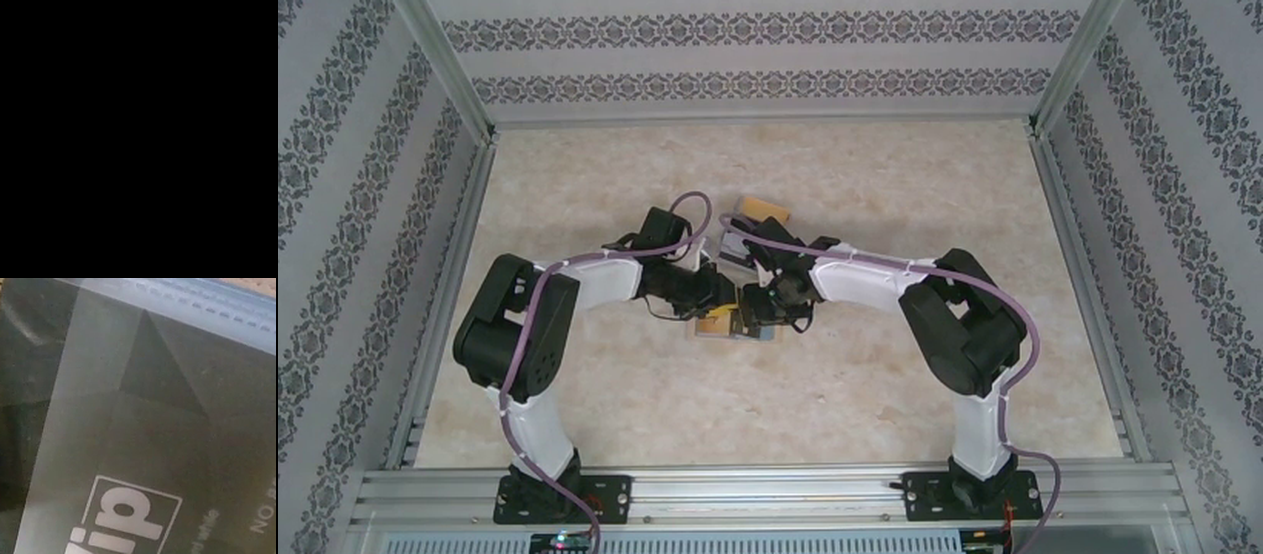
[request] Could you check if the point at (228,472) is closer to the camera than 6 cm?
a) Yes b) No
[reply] b
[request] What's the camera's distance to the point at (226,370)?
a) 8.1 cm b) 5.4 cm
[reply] a
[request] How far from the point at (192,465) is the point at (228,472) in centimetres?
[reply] 0.7 cm
